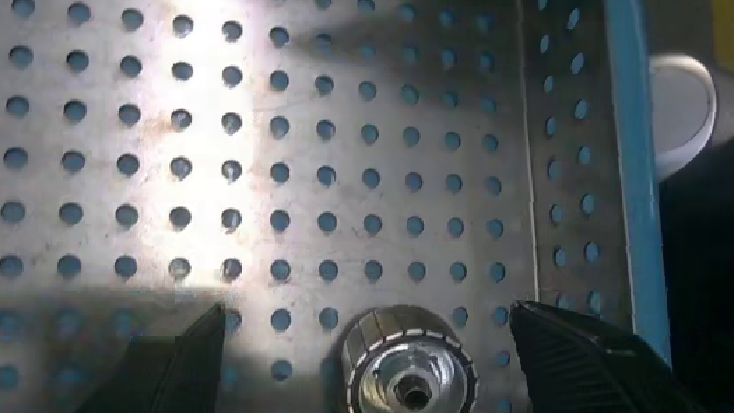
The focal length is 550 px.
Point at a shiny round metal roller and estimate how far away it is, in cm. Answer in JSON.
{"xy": [410, 377], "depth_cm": 15.4}
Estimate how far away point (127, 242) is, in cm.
15.9
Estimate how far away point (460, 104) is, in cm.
19.3
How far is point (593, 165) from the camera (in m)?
0.169
